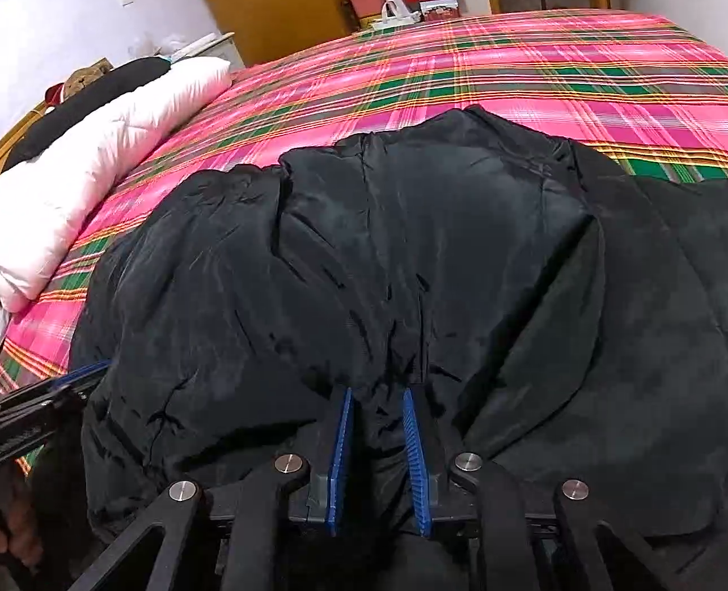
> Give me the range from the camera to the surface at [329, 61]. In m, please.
0.701
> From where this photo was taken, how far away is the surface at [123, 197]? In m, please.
0.588
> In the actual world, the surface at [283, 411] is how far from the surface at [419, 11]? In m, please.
2.557
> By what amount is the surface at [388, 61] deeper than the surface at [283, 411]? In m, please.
0.443
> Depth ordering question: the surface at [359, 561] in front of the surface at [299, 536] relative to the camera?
Nope.
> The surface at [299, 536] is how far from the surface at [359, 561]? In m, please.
0.046
